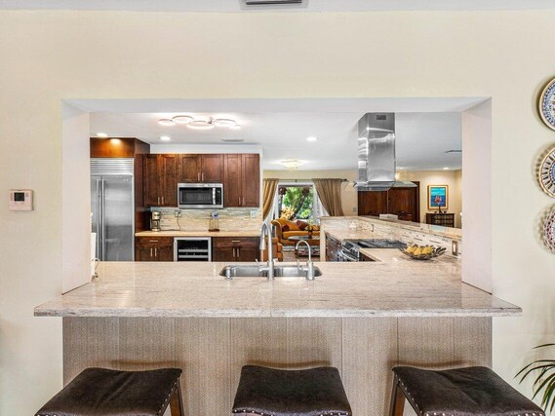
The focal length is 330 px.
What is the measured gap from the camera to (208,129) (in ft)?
13.8

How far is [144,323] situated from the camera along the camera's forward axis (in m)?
1.75

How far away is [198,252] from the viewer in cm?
504

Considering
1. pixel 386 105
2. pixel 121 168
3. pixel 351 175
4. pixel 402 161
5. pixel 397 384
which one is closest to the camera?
pixel 397 384

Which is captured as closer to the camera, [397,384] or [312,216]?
[397,384]

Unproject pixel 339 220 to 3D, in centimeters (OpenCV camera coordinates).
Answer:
(119, 24, 637)

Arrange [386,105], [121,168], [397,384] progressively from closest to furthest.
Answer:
1. [397,384]
2. [386,105]
3. [121,168]

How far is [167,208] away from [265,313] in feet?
14.9

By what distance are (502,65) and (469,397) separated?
1.54 m

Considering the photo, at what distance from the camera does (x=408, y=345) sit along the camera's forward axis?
5.68 ft

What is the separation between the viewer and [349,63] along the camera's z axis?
5.54 feet

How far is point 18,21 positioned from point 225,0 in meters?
1.09

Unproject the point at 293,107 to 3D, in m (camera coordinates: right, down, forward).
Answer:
(0.09, -0.55, 1.83)

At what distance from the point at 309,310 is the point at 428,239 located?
2211mm

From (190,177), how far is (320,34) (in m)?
3.98

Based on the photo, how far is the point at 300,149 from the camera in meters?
5.86

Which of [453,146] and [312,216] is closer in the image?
[453,146]

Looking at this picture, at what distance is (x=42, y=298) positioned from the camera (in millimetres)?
1737

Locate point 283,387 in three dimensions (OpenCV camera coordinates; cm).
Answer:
(2, 73, 135)

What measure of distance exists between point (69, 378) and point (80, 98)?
1455 mm

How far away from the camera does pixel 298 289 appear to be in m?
1.74

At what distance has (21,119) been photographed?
1.72 metres
